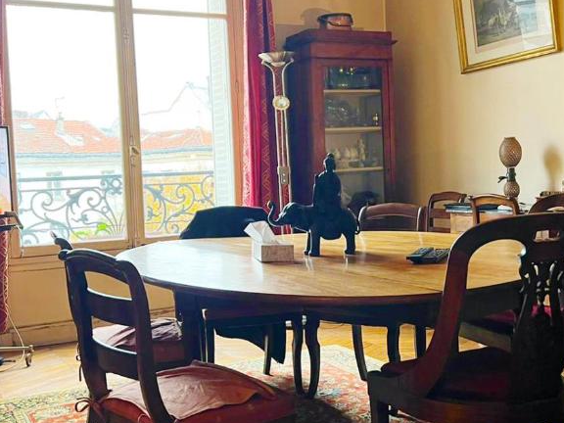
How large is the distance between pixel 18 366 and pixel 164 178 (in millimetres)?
1515

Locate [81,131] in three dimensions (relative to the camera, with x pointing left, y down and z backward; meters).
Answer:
(1.26, -0.50, -4.40)

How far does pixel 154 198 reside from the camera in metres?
4.61

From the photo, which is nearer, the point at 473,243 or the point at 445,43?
the point at 473,243

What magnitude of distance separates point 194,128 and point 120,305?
10.4ft

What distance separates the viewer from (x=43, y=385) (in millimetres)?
3379

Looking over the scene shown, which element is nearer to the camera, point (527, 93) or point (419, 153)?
point (527, 93)

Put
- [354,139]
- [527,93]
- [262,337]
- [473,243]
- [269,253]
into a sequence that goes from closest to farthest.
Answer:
[473,243] < [269,253] < [262,337] < [527,93] < [354,139]

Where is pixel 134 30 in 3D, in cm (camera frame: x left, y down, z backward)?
(96, -118, -452)

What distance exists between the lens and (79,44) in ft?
14.4

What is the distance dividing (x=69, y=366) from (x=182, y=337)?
1.80m

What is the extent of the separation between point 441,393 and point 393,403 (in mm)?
143

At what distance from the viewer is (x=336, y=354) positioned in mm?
3681

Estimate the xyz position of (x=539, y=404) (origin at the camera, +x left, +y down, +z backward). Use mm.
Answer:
(-617, 464, -1692)

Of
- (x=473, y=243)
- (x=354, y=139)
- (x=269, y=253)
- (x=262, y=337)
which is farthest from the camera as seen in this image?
(x=354, y=139)

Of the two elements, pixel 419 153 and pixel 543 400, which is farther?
pixel 419 153

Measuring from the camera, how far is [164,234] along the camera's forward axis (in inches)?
181

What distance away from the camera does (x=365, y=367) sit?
3202 millimetres

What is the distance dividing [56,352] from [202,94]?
1.93 meters

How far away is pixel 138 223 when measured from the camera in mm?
4528

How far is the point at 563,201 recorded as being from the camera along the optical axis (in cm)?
245

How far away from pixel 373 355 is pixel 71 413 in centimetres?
156

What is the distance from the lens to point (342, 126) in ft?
15.8
